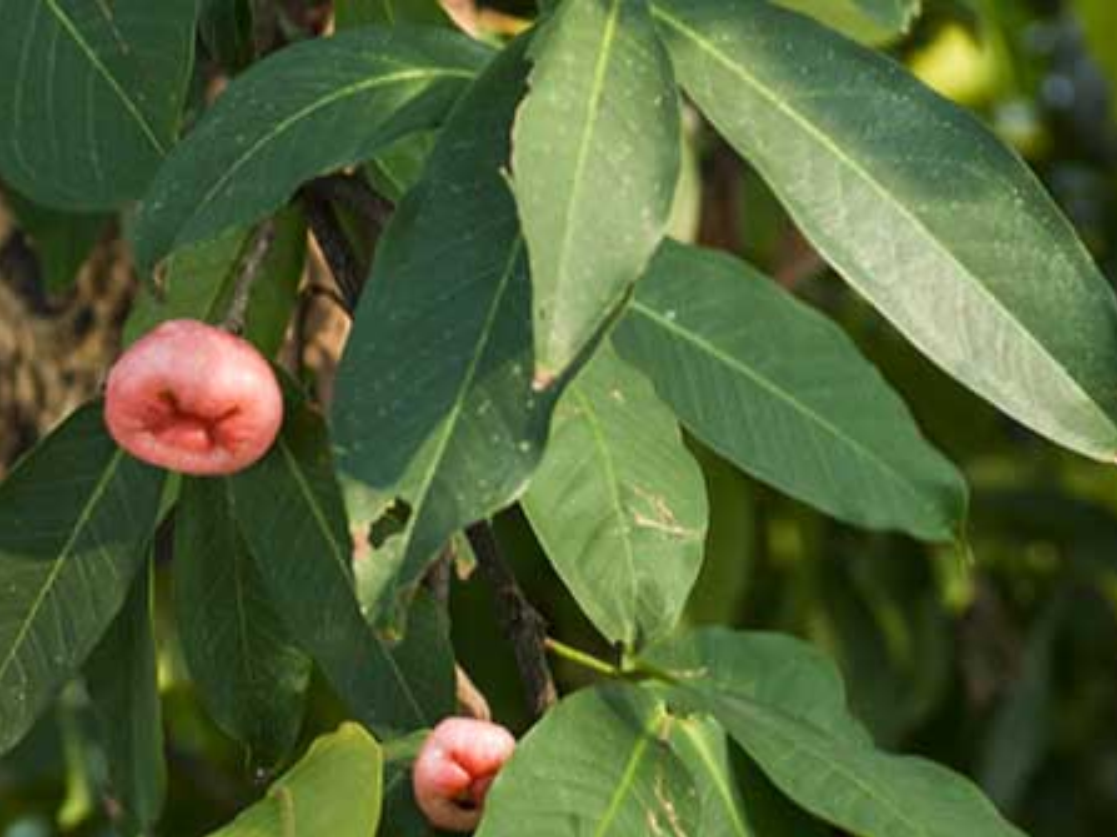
distance from the green leaf at <443, 353> to the twig at <516, 618>	0.14 m
dist the ripe pink fruit at <193, 401> to the point at <733, 363>	0.18 m
viewer distance to the twig at <516, 618>	1.23 m
Euclidean the point at <773, 653>–the point at <76, 56>	0.32 m
the green leaf at <443, 353> observed depth	1.11 m
the ripe pink fruit at <193, 401> z-depth	1.16 m
